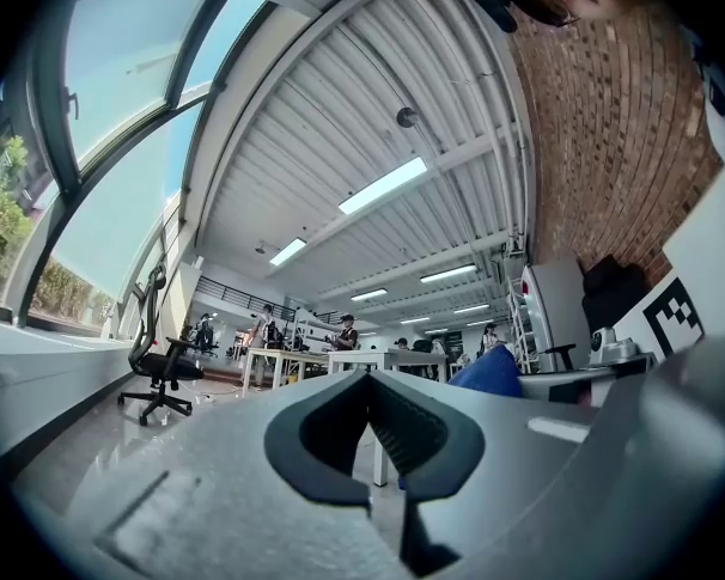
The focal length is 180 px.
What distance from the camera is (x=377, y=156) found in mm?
1813

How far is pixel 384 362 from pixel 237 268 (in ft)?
14.675

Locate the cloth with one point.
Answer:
[497, 372]

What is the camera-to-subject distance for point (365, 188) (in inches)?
74.59

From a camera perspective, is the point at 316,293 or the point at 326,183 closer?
the point at 326,183

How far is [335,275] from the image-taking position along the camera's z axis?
457.1cm

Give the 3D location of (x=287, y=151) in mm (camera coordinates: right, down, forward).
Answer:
(-905, -1657, 1748)

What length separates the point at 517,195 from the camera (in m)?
1.653

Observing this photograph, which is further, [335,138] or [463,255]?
[463,255]

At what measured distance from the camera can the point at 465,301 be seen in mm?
4594

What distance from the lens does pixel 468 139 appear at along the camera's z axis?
1494 millimetres

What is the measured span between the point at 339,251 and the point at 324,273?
3.374 feet

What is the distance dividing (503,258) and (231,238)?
18.682ft

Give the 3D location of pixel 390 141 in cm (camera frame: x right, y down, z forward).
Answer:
(30.9, -164.3, 164.2)

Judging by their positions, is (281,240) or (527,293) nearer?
(527,293)

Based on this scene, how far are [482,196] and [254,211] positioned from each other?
361.8 cm

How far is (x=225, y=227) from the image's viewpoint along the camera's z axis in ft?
9.783

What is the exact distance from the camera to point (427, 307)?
16.504 feet
